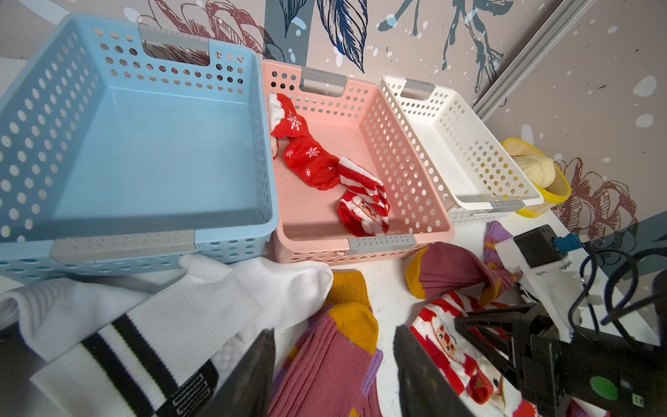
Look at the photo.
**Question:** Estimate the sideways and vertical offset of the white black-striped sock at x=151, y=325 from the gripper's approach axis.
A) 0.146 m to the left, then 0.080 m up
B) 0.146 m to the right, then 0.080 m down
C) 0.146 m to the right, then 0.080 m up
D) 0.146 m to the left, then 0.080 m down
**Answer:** D

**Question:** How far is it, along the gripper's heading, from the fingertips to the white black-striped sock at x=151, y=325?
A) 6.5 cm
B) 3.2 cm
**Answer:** A

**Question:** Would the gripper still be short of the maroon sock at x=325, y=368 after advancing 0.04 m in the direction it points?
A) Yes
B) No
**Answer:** A

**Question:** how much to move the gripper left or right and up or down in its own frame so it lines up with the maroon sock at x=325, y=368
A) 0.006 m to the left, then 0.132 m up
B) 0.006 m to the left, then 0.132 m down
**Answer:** B

